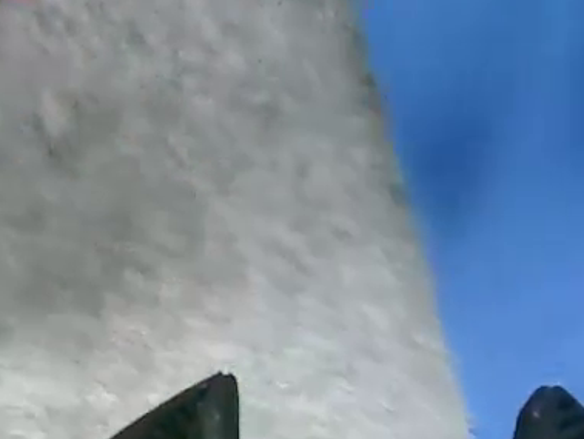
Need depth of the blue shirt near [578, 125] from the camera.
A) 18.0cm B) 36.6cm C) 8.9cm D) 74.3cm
A

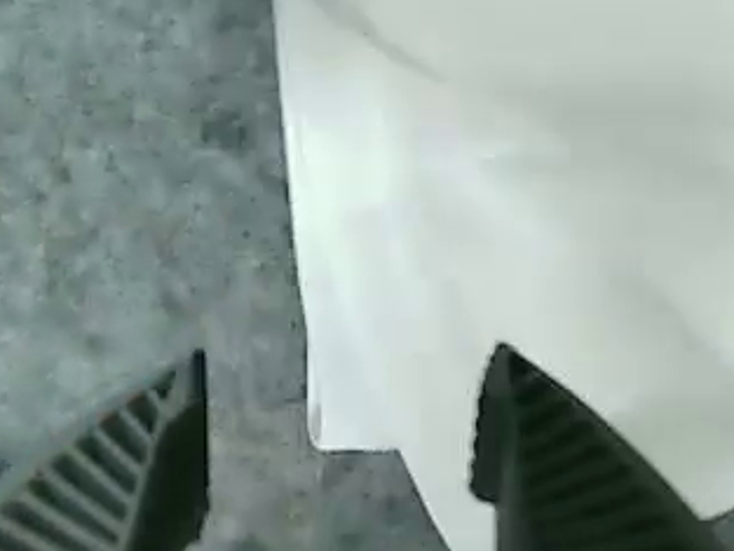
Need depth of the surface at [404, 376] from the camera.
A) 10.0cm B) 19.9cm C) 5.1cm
B

